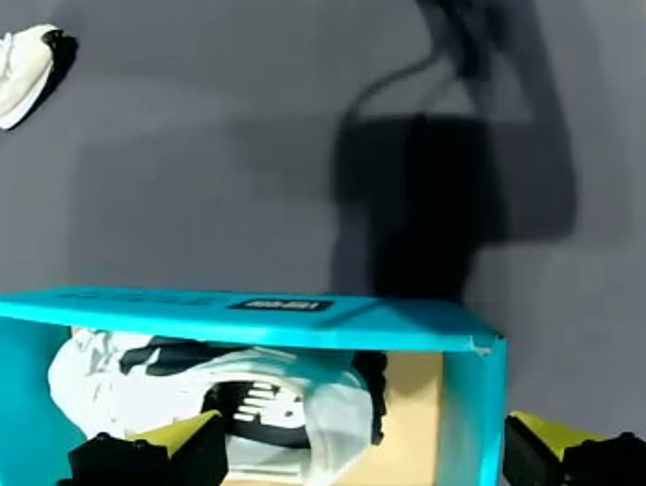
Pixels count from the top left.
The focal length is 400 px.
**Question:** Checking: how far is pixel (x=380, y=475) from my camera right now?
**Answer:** 278 millimetres

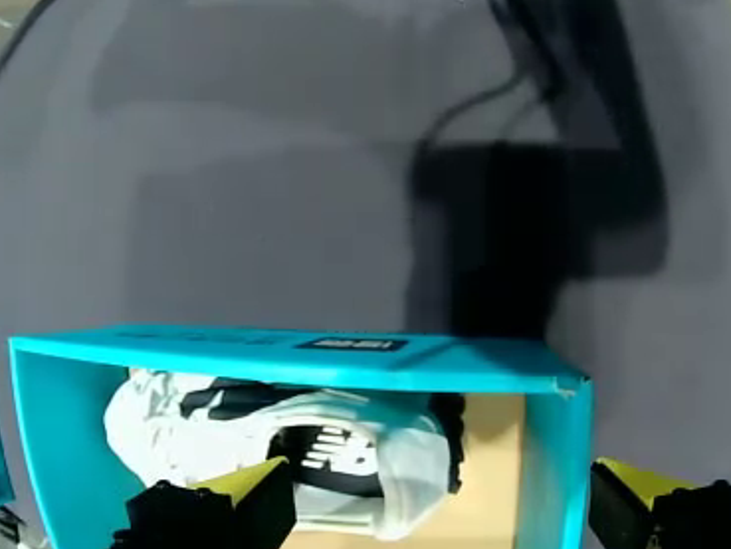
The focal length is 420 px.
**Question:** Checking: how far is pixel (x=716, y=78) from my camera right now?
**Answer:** 242 millimetres

